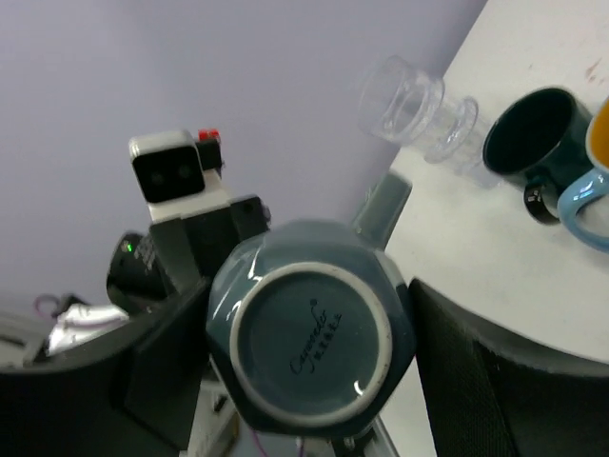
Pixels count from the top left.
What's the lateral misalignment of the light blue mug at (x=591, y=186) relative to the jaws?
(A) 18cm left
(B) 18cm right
(B) 18cm right
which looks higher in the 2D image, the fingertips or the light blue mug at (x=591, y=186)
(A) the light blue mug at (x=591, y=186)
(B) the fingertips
(A) the light blue mug at (x=591, y=186)
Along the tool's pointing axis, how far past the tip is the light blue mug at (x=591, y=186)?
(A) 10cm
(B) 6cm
(A) 10cm
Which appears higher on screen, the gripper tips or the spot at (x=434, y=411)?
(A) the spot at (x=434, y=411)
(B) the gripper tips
(B) the gripper tips
